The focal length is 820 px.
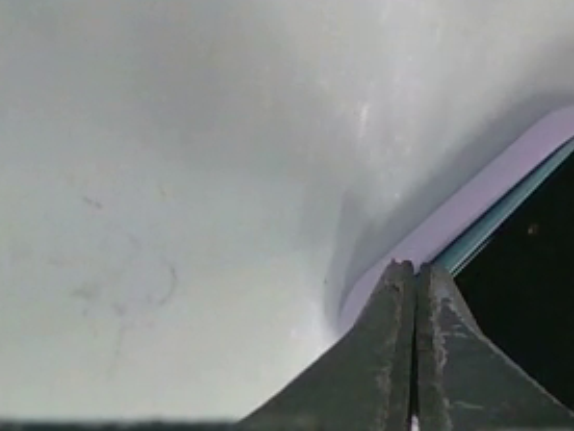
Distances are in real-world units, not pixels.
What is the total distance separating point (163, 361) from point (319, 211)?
41 mm

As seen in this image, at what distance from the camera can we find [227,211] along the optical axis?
0.15m

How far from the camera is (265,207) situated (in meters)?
0.16

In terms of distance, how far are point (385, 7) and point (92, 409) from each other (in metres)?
0.09

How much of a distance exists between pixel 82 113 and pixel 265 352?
0.06 meters

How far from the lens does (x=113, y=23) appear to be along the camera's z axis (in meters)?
0.14

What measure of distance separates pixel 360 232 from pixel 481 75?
39 mm

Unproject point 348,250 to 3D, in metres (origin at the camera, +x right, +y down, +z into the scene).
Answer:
(0.012, 0.007, 0.163)

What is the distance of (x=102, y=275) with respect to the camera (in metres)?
0.15

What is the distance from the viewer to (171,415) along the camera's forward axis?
0.17 meters

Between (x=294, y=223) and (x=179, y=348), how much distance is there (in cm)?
3.2

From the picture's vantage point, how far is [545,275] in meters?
0.16

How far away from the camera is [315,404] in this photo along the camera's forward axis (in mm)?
86

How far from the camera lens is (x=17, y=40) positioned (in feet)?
0.46

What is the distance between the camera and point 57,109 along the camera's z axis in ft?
0.47

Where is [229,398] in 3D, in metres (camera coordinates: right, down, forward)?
(-0.011, 0.036, 0.168)

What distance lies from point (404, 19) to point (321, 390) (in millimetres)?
83

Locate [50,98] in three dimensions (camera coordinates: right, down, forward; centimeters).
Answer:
(-3.9, -1.9, 14.3)
